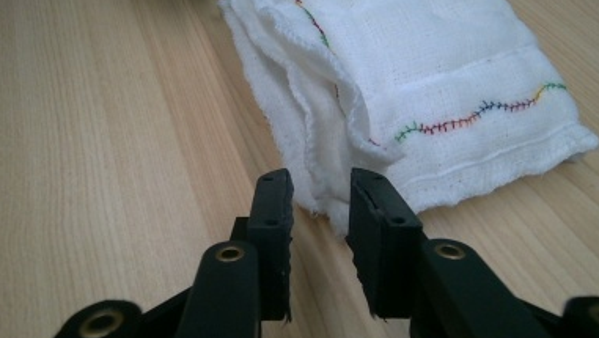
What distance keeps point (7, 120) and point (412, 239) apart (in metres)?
0.177

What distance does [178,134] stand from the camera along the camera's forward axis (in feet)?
0.492

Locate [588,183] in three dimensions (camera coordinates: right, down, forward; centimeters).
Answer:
(12.5, 0.6, 15.0)

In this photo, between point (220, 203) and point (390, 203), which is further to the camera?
point (220, 203)

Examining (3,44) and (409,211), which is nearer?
(409,211)

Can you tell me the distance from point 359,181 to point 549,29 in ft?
0.626

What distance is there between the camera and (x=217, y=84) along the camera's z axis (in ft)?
0.545

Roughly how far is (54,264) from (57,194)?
2.9cm

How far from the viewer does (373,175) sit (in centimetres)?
9.3

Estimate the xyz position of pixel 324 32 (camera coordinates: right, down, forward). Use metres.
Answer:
(0.011, -0.060, 0.151)

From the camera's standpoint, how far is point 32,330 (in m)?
0.109

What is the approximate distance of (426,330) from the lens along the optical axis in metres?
0.068

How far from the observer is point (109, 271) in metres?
0.120

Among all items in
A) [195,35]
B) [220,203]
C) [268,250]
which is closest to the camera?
[268,250]

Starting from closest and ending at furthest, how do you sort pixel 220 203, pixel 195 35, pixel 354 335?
pixel 354 335 < pixel 220 203 < pixel 195 35

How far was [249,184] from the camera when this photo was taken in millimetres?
140

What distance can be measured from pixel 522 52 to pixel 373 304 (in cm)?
13.4

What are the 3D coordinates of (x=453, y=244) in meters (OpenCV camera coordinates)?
(0.031, 0.015, 0.070)

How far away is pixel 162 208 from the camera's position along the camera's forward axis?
133 millimetres

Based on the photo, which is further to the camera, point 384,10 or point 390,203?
point 384,10

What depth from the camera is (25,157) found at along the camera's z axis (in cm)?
14.0

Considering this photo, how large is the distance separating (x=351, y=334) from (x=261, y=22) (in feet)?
0.398

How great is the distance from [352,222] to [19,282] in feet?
0.386
